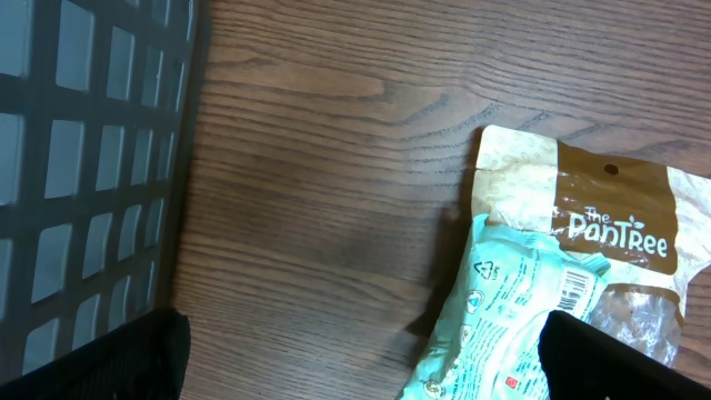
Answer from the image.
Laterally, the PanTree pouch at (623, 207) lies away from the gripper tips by 14.6 cm to the right.
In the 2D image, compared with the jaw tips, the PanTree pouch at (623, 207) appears higher.
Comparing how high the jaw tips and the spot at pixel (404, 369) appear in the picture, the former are higher.
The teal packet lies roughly 11.8 cm from the fingertips.
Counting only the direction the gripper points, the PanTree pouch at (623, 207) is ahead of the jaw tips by 10.3 cm.
